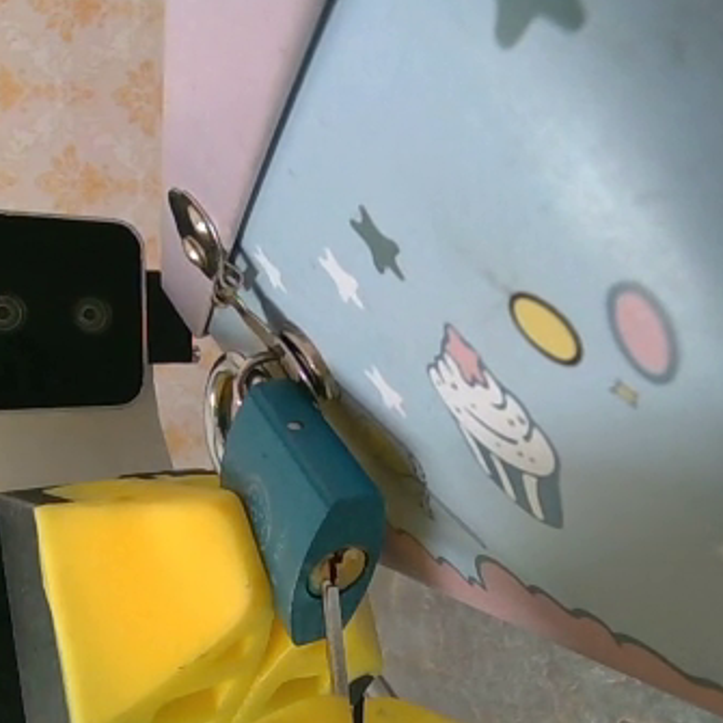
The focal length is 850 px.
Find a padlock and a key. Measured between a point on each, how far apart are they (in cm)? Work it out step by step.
Padlock: pixel (296, 490), depth ≈ 10.6 cm
Key: pixel (339, 642), depth ≈ 11.7 cm
Offset across the image ≈ 2.2 cm
Depth offset = 11.7 - 10.6 = 1.1 cm
Total distance = √(offset across the image² + depth offset²) = √(2.2² + 1.1²) = 2.5 cm
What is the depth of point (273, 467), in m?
0.112
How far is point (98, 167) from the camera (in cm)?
68.6
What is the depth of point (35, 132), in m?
0.673
